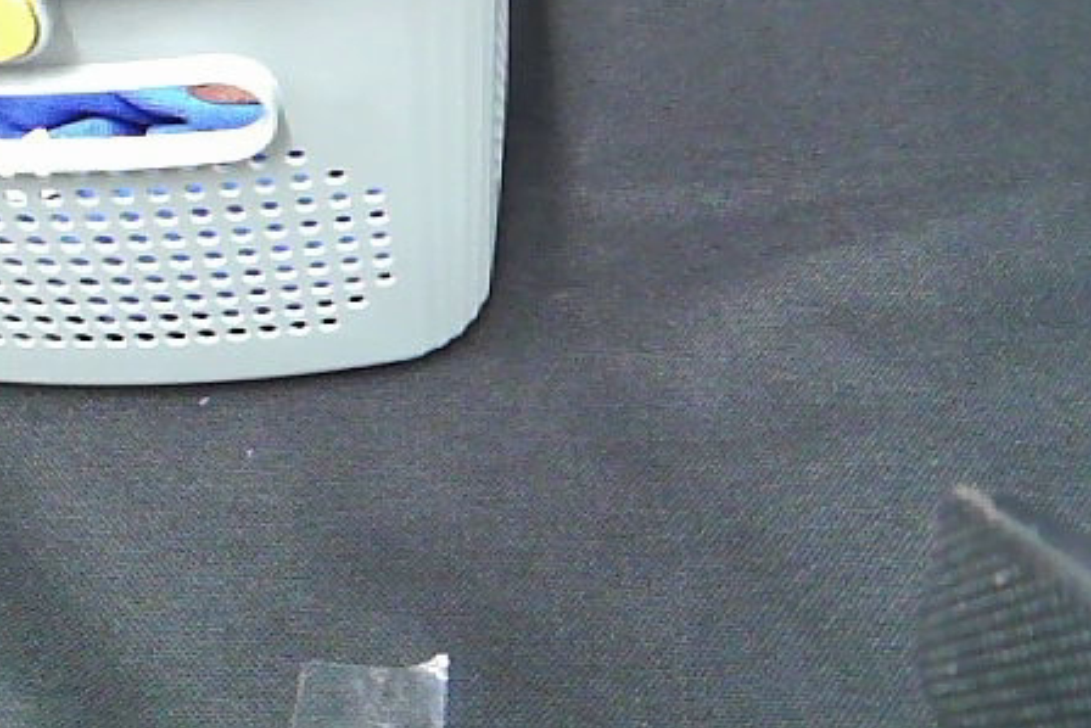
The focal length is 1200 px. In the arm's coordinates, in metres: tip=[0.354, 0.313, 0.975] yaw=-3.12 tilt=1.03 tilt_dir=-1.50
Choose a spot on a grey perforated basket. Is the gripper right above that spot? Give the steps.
Grey perforated basket: pixel (161, 247)
Where the gripper would land: below the picture
Error right in the picture ≈ -0.094 m
Error up in the picture ≈ 0.177 m
Picture right, in the arm's axes = (cos(yaw), sin(yaw)) = (cos(-3.12), sin(-3.12)) = (-1.000, -0.022)
Picture up, in the arm's axes = (-sin(yaw), cos(yaw)) = (0.022, -1.000)
Move = error right · picture right + error up · picture up = -0.094 · (-1.000, -0.022) + 0.177 · (0.022, -1.000) = (0.098, -0.175) m
Target = tip + move = (0.354, 0.313) + (0.098, -0.175) = (0.452, 0.138) m
Length of the move = √(0.098² + (-0.175)²) = 0.201 m
Lined up (within 0.02 m)? 0.201 ≥ 0.02, so no
